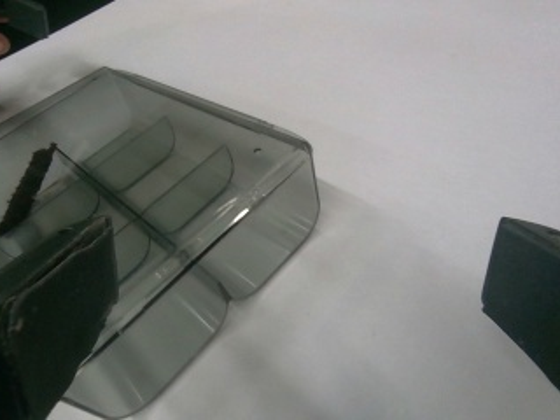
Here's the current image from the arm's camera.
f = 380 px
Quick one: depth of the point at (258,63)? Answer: 30.9 cm
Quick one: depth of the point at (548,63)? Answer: 23.0 cm
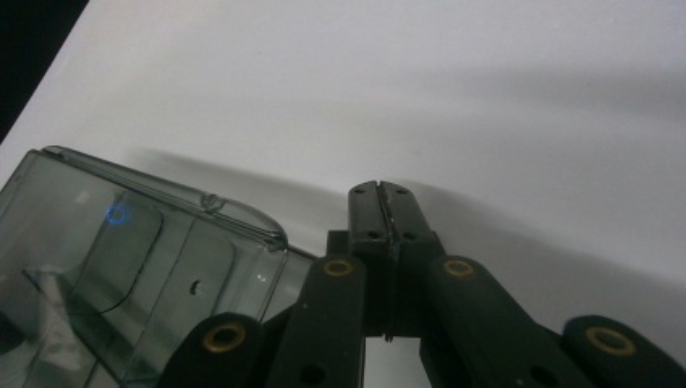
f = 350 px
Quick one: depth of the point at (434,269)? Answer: 7.1 cm
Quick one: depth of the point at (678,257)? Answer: 7.8 cm
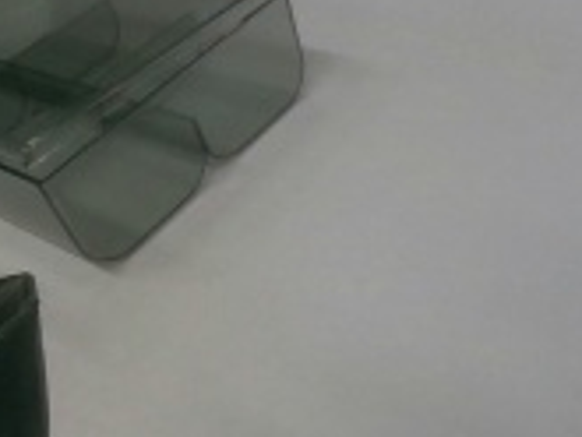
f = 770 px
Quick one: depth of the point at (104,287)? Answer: 26.1 cm
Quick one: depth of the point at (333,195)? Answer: 26.7 cm
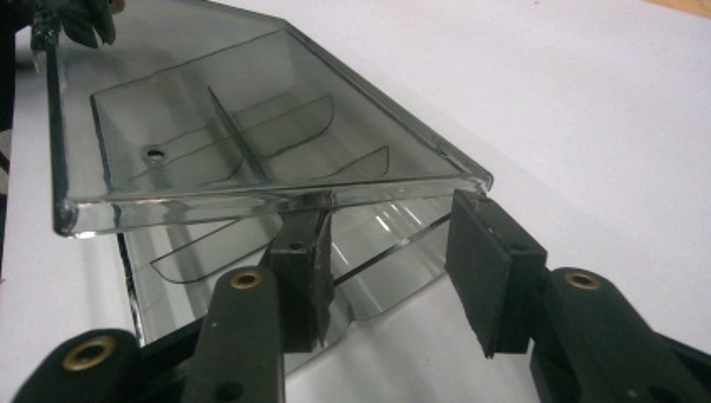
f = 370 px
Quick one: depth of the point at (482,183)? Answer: 12.7 cm
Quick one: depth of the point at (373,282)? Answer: 16.1 cm
